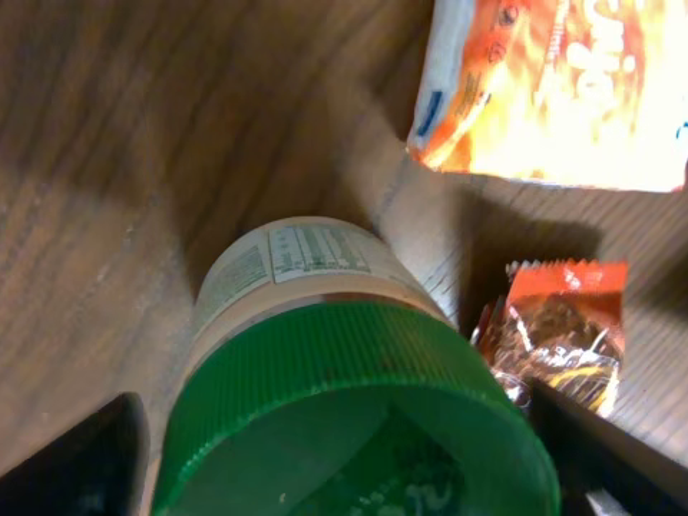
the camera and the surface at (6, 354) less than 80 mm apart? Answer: No
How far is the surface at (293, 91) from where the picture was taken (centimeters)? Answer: 13.1
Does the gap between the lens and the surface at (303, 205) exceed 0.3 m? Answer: No
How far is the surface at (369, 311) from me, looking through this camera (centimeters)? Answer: 7.6
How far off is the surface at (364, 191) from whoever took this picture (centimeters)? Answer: 14.4
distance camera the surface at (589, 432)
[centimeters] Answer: 7.2
